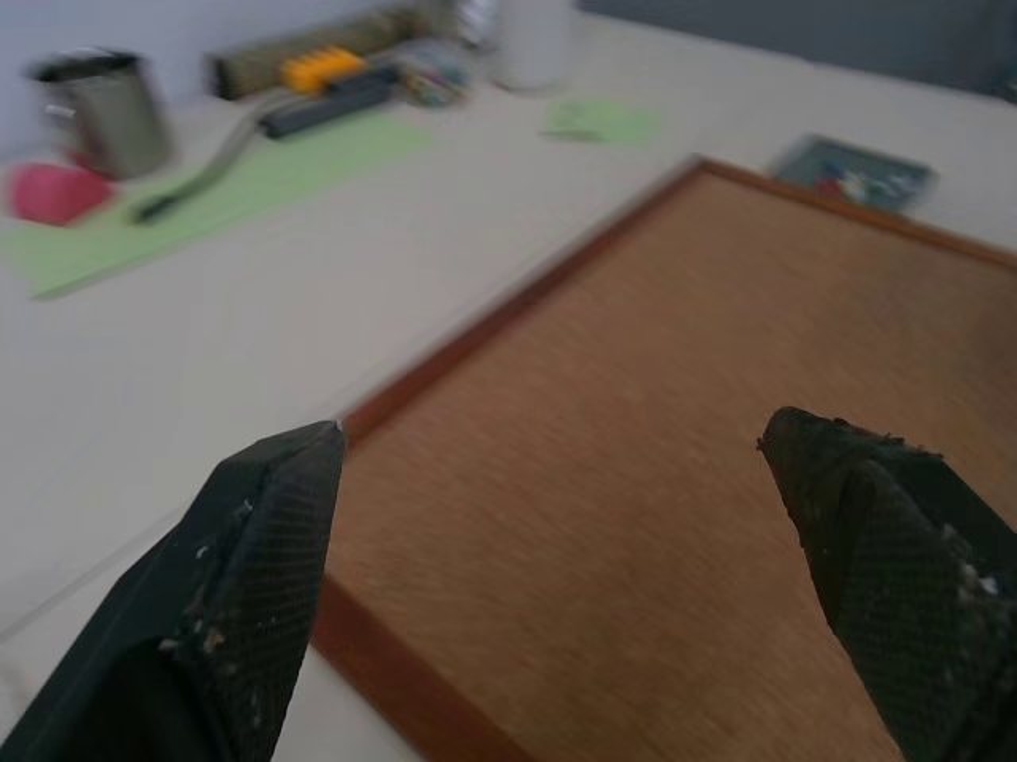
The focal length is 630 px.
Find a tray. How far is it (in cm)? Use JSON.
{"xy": [857, 170], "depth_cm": 47.2}
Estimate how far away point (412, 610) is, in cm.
21.0
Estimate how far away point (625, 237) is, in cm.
39.6
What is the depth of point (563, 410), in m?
0.279
